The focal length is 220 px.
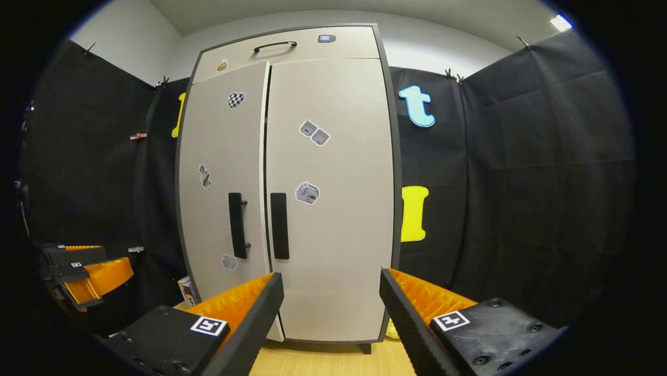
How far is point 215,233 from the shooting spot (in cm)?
39.4

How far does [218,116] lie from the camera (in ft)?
1.272

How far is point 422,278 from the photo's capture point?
3.402 ft

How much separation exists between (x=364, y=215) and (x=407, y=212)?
0.715 metres

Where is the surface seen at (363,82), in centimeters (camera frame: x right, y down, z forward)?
(6.6, -25.3, 39.1)

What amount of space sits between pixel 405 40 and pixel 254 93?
6.452ft

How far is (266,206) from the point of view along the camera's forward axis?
1.284ft

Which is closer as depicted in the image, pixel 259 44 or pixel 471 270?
pixel 259 44

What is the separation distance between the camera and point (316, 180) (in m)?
0.383

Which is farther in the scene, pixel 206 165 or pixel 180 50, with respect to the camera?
pixel 180 50

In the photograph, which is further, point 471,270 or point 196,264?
point 471,270

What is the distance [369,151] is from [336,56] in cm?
28.4

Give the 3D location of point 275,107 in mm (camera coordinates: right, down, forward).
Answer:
(-115, -182, 382)

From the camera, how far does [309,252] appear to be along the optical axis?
0.386 m

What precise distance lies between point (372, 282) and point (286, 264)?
7.14 inches

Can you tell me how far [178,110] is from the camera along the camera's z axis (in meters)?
0.930

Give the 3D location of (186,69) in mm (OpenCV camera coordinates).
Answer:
(-1097, -1002, 1039)

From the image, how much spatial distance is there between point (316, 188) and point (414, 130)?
0.858 metres

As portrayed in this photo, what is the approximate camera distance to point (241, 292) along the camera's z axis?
4.26 inches

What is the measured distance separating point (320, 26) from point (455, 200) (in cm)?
110.3

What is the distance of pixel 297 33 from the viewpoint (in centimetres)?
41.9
